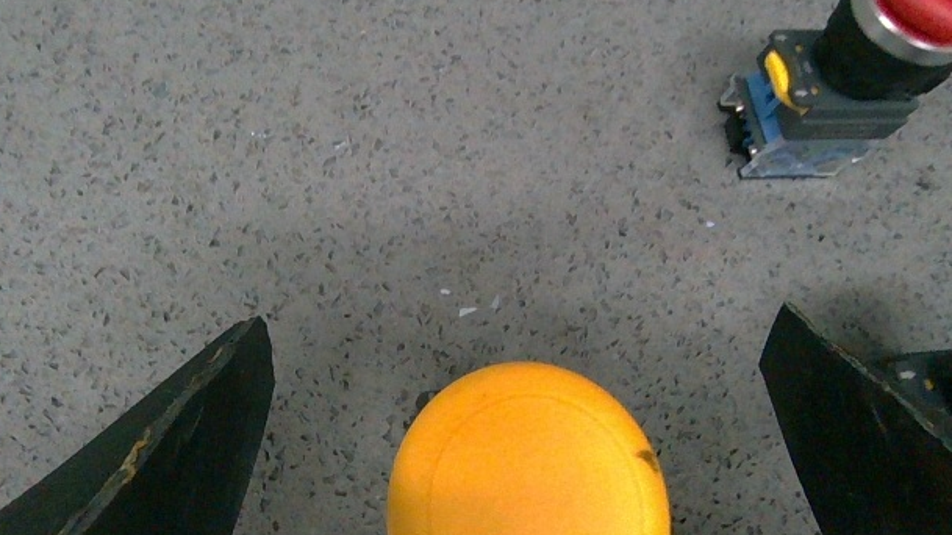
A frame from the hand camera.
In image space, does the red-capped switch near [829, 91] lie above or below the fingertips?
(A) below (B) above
(B) above
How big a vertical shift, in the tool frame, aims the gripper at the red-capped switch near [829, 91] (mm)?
up by 10 millimeters
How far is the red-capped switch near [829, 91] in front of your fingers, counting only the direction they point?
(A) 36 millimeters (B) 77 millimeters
(B) 77 millimeters
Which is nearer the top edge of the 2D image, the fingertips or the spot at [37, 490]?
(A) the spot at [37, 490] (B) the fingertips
(B) the fingertips
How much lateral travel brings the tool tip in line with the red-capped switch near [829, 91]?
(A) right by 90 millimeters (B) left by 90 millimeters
(A) right by 90 millimeters
